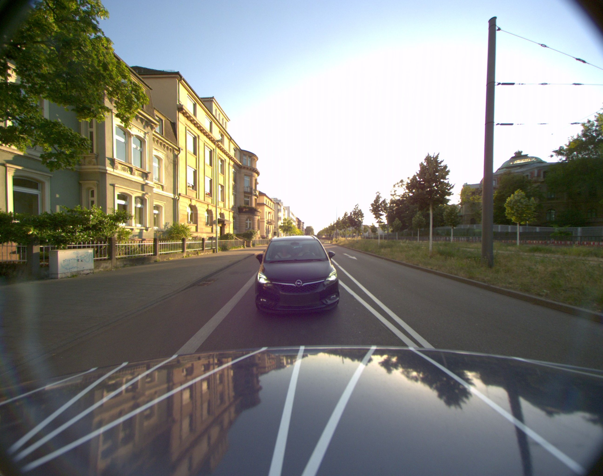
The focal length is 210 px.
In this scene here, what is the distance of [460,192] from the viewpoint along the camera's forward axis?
59599 millimetres

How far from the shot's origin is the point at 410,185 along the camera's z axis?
1282 centimetres

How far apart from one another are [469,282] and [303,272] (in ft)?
18.6

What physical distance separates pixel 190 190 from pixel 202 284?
16920 millimetres

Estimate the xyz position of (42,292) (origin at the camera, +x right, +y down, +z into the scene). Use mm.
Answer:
(-7425, 1499, 6044)

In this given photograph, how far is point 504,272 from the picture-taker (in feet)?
24.6

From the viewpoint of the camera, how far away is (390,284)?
7.15 meters

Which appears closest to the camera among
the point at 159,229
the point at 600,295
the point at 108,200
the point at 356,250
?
the point at 600,295

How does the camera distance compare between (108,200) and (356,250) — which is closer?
(108,200)

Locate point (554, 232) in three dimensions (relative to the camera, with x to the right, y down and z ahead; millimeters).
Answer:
(37190, -1171, 31277)

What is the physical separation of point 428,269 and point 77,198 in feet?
58.3

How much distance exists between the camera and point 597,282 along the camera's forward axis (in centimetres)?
564

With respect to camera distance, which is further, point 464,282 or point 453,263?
point 453,263

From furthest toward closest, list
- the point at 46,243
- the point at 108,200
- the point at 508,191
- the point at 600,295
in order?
the point at 508,191
the point at 108,200
the point at 46,243
the point at 600,295

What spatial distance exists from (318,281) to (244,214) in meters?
33.8

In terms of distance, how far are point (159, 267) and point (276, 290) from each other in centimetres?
969

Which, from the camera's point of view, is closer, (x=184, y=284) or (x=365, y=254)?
(x=184, y=284)

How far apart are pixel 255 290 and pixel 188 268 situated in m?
8.29

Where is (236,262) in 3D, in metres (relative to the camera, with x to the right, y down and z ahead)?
(-4.34, 1.43, 13.77)

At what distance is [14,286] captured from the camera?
6543mm

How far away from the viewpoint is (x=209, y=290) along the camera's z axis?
23.7ft

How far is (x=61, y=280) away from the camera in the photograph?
716 cm

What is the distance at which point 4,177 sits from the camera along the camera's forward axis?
8.64 metres
